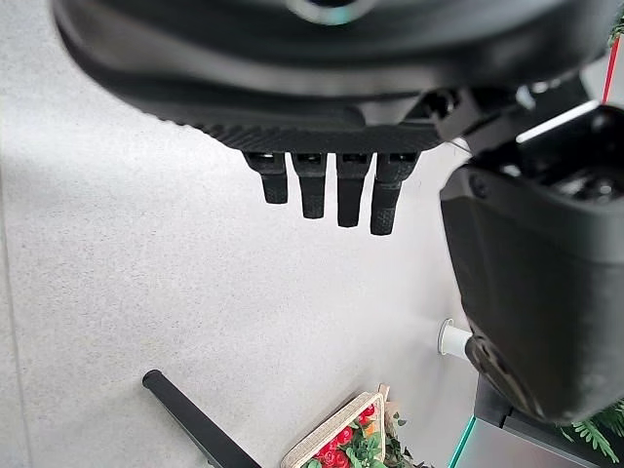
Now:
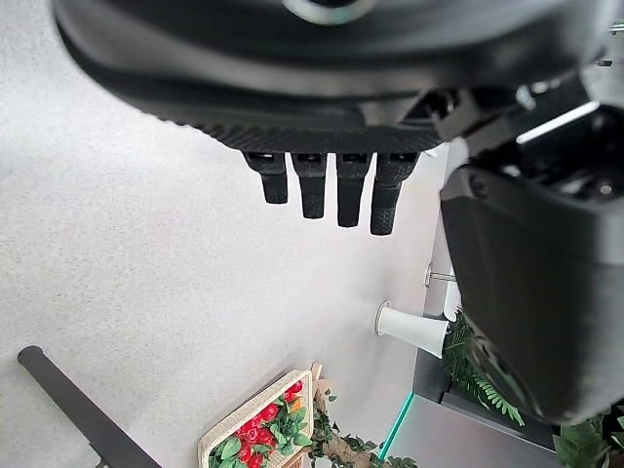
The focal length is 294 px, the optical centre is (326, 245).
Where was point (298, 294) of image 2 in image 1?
[367, 314]
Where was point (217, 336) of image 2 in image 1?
[298, 357]
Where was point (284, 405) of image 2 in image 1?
[358, 428]
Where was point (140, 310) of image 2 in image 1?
[237, 333]
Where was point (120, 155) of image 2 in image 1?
[225, 191]
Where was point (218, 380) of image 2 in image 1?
[299, 401]
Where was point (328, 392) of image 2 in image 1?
[396, 415]
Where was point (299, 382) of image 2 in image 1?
[372, 405]
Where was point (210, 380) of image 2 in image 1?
[291, 401]
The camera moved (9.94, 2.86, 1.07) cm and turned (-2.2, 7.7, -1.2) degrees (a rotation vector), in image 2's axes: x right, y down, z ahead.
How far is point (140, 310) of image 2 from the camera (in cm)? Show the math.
Match in image 1: (237, 333)
Lens distortion: small
Without the rotation = (237, 333) rotated by (2.2, -7.7, 1.2) degrees = (191, 323)
Disparity in x = 191 - 140 = 51 px
Pixels from centre = 191 - 326 = -135 px
Depth = (focal length · move right - pixels from centre · move ahead) / disparity = (294 · 9.94 - (-135) · 1.07) / 51 = (2922.36 - (-144.45)) / 51 = 3066.81 / 51 = 60.1 cm
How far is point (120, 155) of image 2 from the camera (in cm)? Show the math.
Match in image 1: (225, 191)
Lens distortion: small
Without the rotation = (225, 191) rotated by (2.2, -7.7, 1.2) degrees = (179, 173)
Disparity in x = 179 - 120 = 59 px
Pixels from centre = 179 - 326 = -147 px
Depth = (focal length · move right - pixels from centre · move ahead) / disparity = (294 · 9.94 - (-147) · 1.07) / 59 = (2922.36 - (-157.29)) / 59 = 3079.65 / 59 = 52.2 cm
